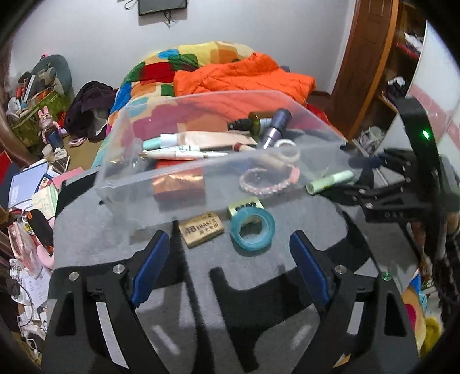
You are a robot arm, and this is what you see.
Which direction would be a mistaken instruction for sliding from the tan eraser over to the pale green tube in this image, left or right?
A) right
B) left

B) left

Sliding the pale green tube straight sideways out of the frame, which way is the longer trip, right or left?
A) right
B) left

B) left

